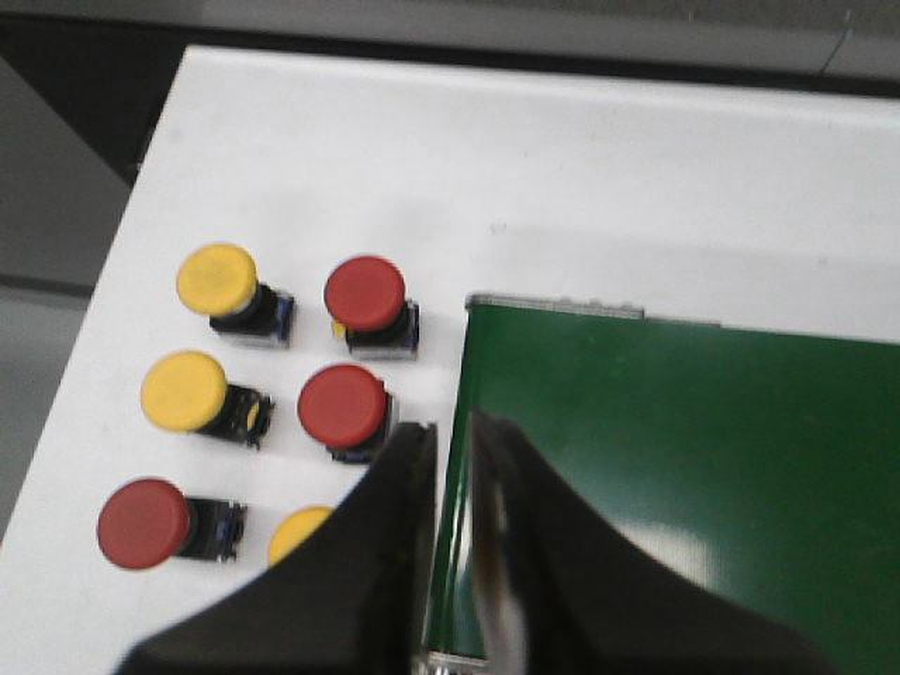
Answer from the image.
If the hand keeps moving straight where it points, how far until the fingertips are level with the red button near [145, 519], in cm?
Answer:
14.6cm
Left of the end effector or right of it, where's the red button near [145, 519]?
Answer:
left
